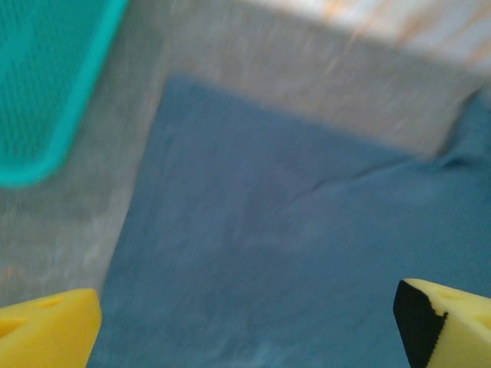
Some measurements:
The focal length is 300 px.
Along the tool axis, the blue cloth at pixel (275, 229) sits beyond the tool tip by 24.4 centimetres.
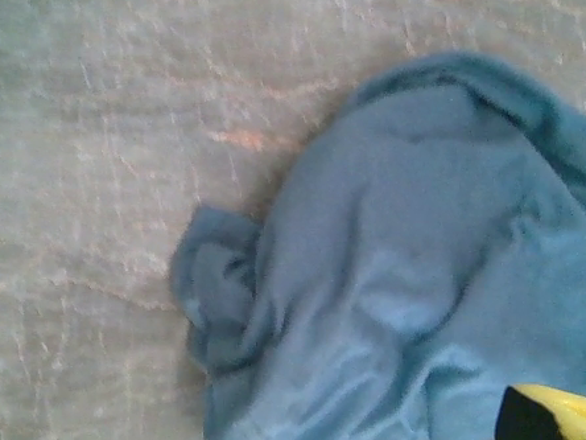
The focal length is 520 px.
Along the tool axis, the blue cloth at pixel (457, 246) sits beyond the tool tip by 17.4 centimetres.
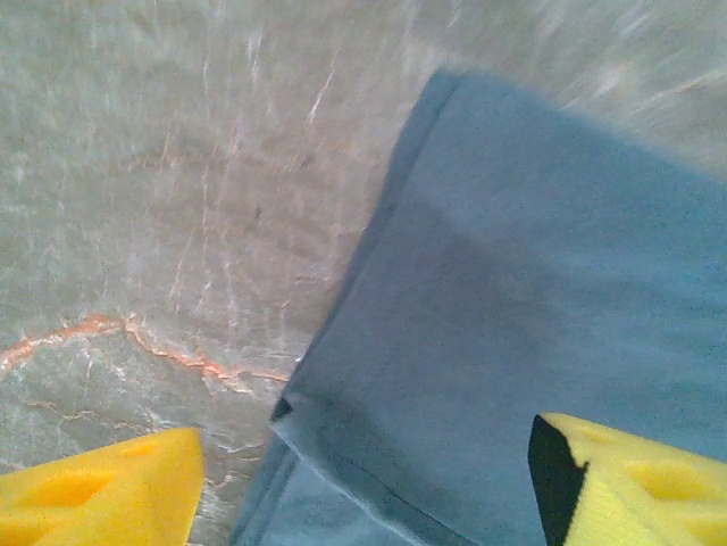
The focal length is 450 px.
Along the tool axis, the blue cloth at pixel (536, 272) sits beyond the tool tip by 4.4 centimetres.
